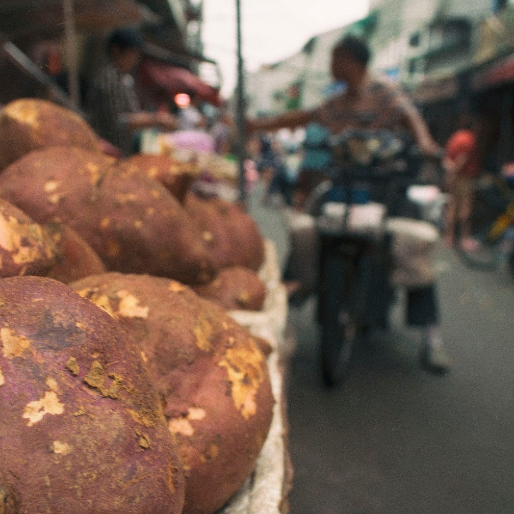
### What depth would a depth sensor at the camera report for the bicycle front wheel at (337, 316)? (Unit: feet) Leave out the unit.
10.9

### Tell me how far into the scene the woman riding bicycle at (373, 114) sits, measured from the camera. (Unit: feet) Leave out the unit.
11.9

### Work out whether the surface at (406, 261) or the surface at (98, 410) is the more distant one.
surface at (406, 261)

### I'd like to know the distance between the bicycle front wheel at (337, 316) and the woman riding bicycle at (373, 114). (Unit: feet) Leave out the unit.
3.6

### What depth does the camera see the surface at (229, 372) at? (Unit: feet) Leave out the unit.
4.6

